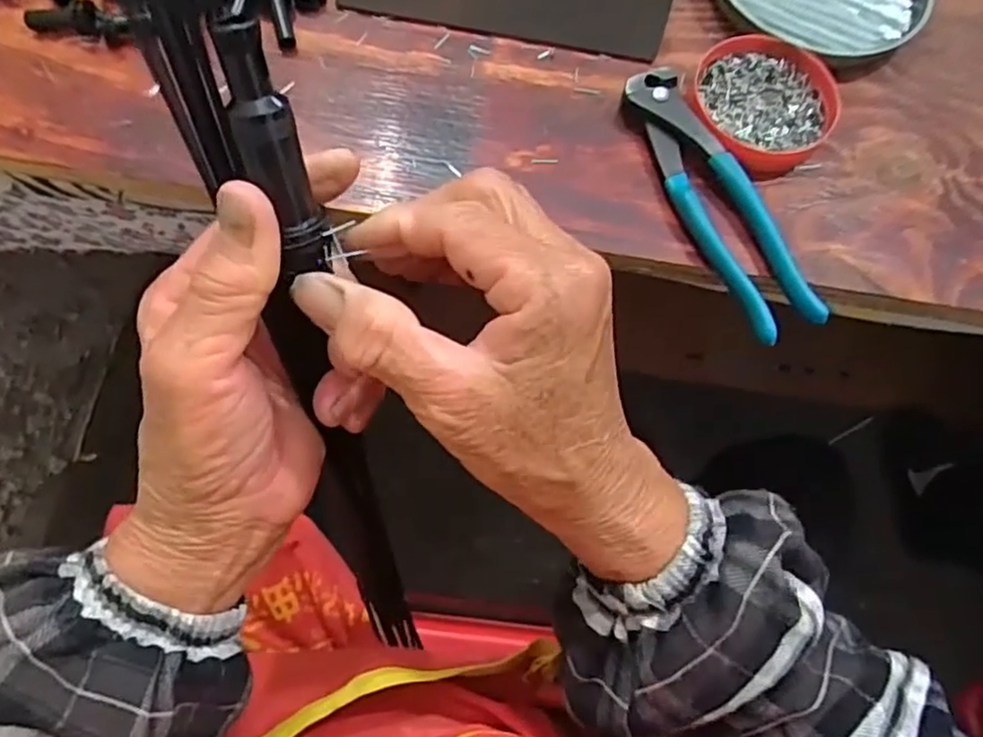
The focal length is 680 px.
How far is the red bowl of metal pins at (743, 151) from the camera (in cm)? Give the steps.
Edges: (711, 47), (814, 153)
Actual size across the line of sight ≈ 8.4 cm
Size in pixels = √((814 − 711)² + (153 − 47)²) = 148 px
Depth = focal length × actual size / size in pixels = 680 × 8.4 / 148 = 38.6 cm
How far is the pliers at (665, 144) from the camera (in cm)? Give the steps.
Edges: (626, 80), (777, 335)
Actual size across the line of sight ≈ 15.7 cm
Size in pixels = √((777 − 626)² + (335 − 80)²) = 296 px
Depth = focal length × actual size / size in pixels = 680 × 15.7 / 296 = 36.1 cm
